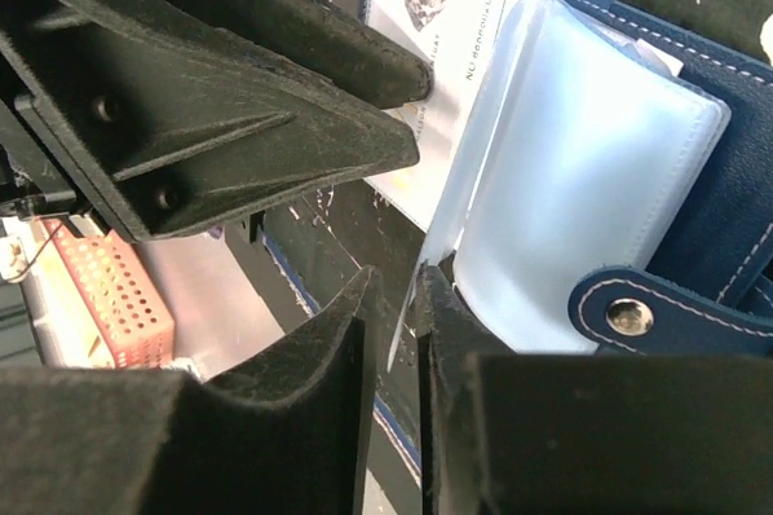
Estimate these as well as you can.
(1) The navy card holder at 696,304, left or right of the fingertips, and how much? Answer in a sentence.
Solution: The sideways correction needed to align the end effector with the navy card holder at 696,304 is 63 millimetres to the right.
(2) Looking at this photo, what's the depth of the navy card holder at 696,304? Answer in a sentence.
Solution: The navy card holder at 696,304 lies at roughly 114 millimetres from the camera.
